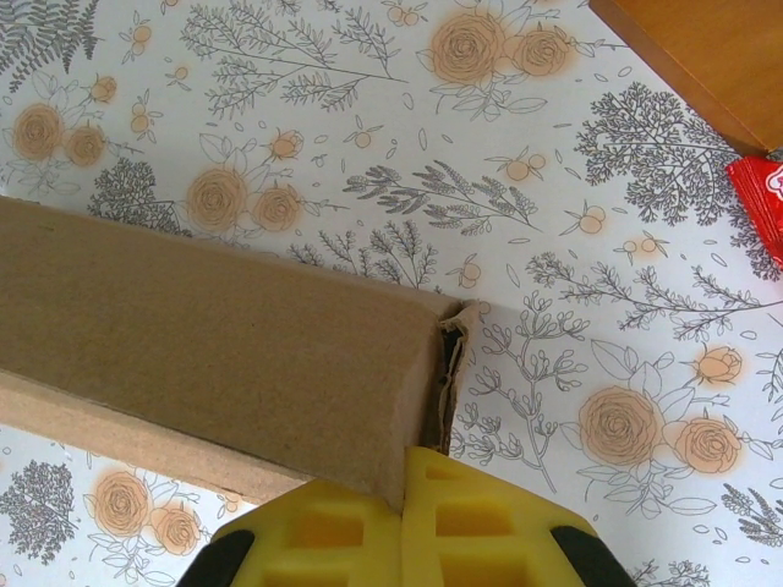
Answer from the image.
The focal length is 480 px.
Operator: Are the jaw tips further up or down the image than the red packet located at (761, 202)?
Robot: In the image, the jaw tips appear further down.
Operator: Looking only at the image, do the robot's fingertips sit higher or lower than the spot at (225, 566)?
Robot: The robot's fingertips are higher in the image.
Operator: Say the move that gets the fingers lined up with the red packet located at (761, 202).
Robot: That's 172 millimetres right and 17 millimetres up.
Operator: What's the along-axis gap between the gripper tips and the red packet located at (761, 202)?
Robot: 148 millimetres forward.
